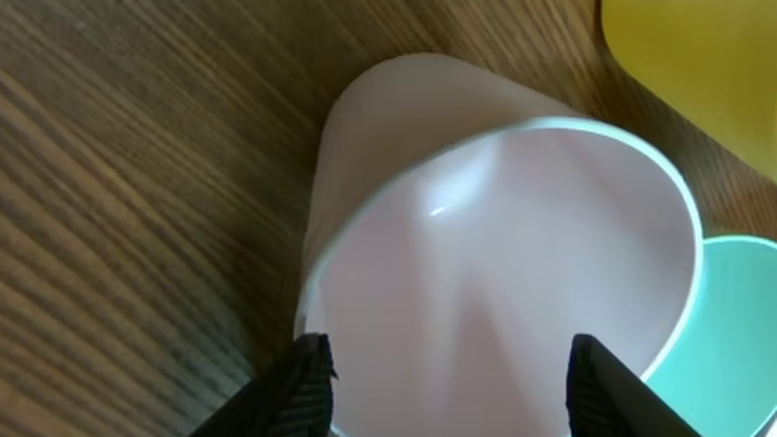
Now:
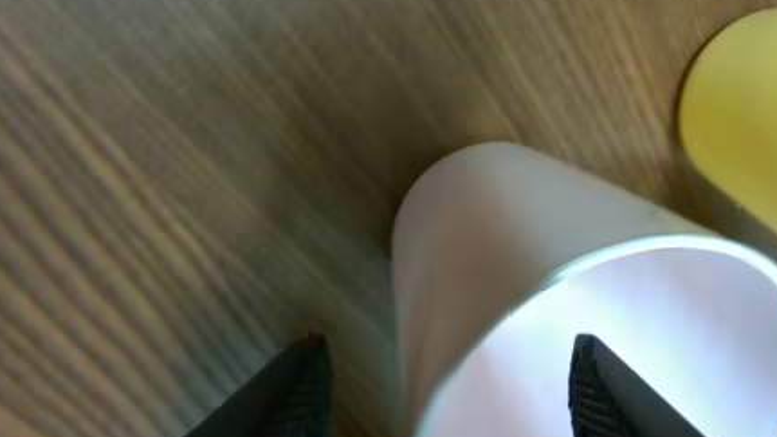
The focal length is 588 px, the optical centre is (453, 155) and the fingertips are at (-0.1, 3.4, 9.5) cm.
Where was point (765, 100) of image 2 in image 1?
out of view
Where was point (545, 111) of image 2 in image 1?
[465, 20]
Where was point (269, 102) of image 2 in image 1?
[176, 29]
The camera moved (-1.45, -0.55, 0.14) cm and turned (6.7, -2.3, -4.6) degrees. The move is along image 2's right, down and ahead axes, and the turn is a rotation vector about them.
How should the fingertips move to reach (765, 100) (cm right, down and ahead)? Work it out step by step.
Same point in image 1: out of view, so can't triangulate
Depth by eye ≈ 14.2 cm
Right of the camera = (x − centre x) × depth ÷ focal length = (765 − 453) × 14.2 ÷ 588 = 7.5 cm
Down from the camera = (y − centre y) × depth ÷ focal length = (100 − 155) × 14.2 ÷ 588 = -1.3 cm
Offset = (right, down, depth) − fingertips = (7.5, -1.3, 14.2) − (-0.1, 3.4, 9.5) = (7.6, -4.7, 4.7) cm
Would closing now pinch that exact spot? no
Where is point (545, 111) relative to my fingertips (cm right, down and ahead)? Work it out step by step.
Same point in image 1: (465, 20)
Lens distortion: small
With the camera's turn undone = (465, 20) rotated by (-6.7, 2.3, 4.6) degrees = (496, 93)
Disparity in x = 496 − 545 = -49 px
Pixels from centre = 496 − 453 = 43 px
Depth = (focal length × move right − pixels from centre × move ahead) ÷ disparity = (588 × (-1.45) − 43 × 0.14) ÷ (-49) = (-852.6 − 6.02) ÷ (-49) = -858.62 ÷ (-49) = 17.5 cm
Right of the camera = (x − centre x) × depth ÷ focal length = (545 − 453) × 17.5 ÷ 588 = 2.7 cm
Down from the camera = (y − centre y) × depth ÷ focal length = (111 − 155) × 17.5 ÷ 588 = -1.3 cm
Offset = (right, down, depth) − fingertips = (2.7, -1.3, 17.5) − (-0.1, 3.4, 9.5) = (2.8, -4.7, 8.0) cm
Would closing now pinch that exact spot? no
